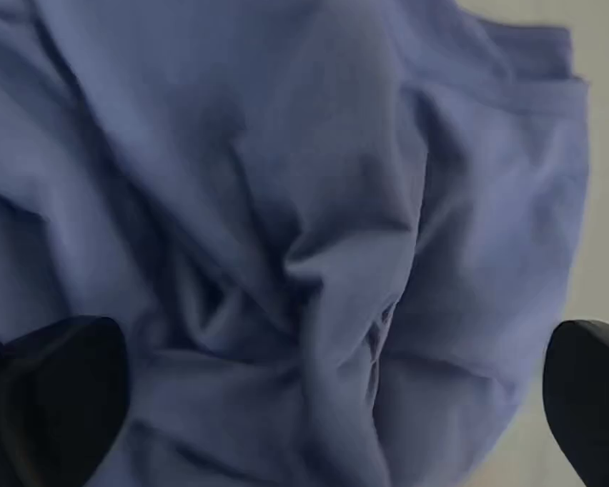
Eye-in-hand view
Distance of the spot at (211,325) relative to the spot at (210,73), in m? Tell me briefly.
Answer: Around 0.082 metres, point to point.
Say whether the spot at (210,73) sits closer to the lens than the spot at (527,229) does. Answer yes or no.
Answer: yes
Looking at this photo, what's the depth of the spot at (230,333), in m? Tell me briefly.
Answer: Looks like 0.125 metres.
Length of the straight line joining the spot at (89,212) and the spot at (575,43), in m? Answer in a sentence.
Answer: It comes to 0.324 metres.
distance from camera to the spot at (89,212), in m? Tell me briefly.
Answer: About 0.117 metres.
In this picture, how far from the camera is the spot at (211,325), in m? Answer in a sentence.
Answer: The camera is 0.124 metres from the spot at (211,325).
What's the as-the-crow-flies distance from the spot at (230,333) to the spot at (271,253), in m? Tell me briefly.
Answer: Around 0.028 metres.
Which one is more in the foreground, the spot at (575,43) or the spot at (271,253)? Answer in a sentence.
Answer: The spot at (271,253) is the nearer one.
